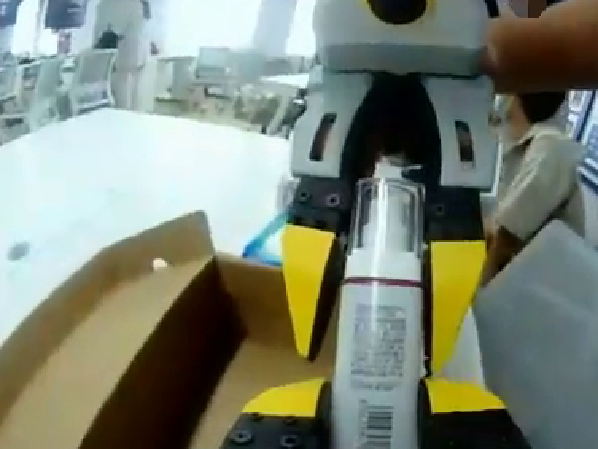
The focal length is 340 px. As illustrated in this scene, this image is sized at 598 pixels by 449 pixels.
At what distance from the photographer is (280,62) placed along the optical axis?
4247 mm

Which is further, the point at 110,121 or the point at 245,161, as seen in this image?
the point at 110,121

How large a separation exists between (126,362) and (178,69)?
4894 millimetres

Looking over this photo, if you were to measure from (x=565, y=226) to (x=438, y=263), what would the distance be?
33.4cm

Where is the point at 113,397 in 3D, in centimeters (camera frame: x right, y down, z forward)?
(-11.0, 9.2, 15.0)

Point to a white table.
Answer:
[61, 187]

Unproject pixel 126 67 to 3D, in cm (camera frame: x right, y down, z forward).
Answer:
(-182.3, -152.6, 280.1)

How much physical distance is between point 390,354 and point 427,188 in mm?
65

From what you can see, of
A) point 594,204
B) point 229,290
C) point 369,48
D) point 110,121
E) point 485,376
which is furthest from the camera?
point 594,204

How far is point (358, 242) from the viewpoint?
11.6 cm

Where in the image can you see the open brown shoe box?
(93, 378)

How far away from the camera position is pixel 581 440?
163 millimetres

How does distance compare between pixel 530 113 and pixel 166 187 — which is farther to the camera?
pixel 530 113

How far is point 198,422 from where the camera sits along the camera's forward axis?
0.729 ft

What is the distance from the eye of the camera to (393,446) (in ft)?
0.273

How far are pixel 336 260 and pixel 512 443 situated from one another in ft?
0.276

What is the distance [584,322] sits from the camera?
0.231 m

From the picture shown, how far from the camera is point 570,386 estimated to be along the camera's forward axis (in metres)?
0.210

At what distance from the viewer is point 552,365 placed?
242 millimetres
